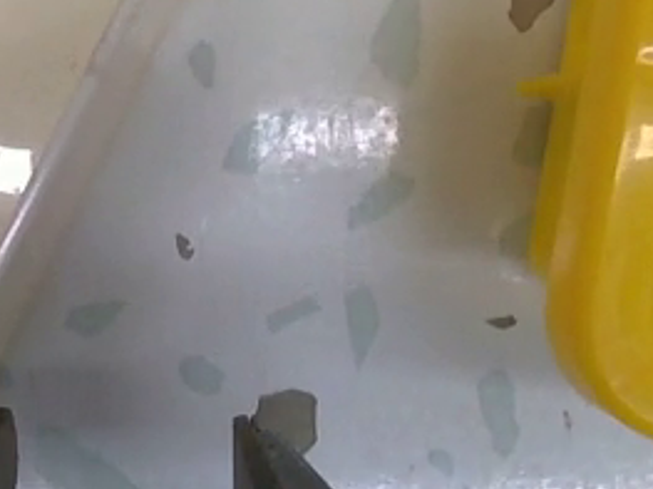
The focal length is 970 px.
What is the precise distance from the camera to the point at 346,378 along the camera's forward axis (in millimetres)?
196

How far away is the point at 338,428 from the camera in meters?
0.196

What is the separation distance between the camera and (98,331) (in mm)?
187

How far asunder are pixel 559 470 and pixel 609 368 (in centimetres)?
7.3

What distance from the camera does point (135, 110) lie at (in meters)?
0.185

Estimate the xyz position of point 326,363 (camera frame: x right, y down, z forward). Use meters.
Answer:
(0.000, 0.024, 0.195)

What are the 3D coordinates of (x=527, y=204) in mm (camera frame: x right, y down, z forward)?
(38, -8, 197)

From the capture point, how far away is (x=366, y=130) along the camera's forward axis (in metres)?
0.192

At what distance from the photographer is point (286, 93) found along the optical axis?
0.189 m

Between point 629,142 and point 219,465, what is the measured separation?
103 millimetres

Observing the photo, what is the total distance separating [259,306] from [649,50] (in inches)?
3.47

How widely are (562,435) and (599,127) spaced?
86 millimetres

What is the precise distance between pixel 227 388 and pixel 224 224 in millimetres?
33

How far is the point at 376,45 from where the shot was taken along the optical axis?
0.190 m

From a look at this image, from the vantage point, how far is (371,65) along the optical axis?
19.1 centimetres

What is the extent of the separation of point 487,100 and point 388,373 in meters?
0.057

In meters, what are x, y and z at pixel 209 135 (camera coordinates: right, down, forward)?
(-0.023, -0.021, 0.187)

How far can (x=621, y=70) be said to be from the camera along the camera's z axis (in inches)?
5.29
